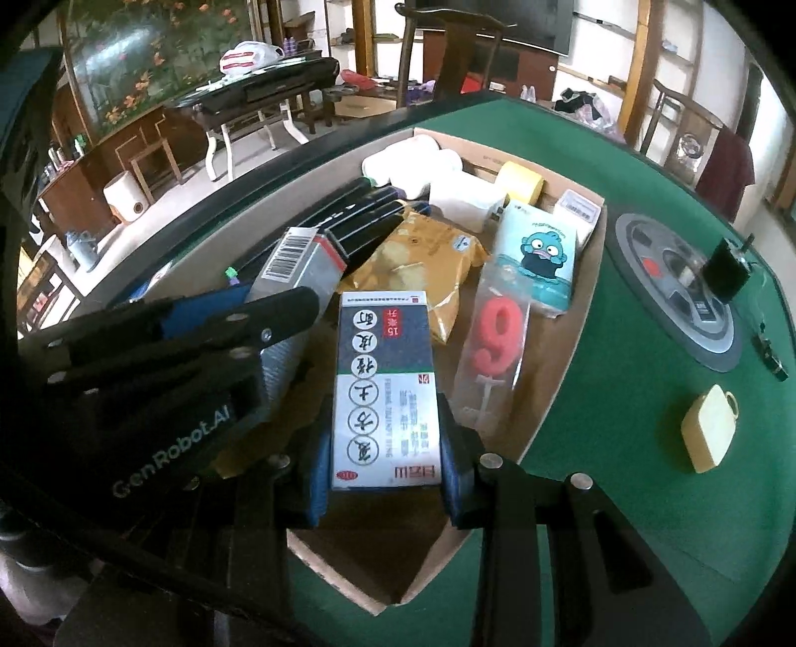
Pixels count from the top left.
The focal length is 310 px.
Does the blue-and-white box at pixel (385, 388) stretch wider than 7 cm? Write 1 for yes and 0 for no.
0
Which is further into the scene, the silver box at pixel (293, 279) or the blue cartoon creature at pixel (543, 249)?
The blue cartoon creature lies farther out.
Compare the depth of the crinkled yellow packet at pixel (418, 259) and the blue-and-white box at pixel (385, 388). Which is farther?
The more distant is the crinkled yellow packet.
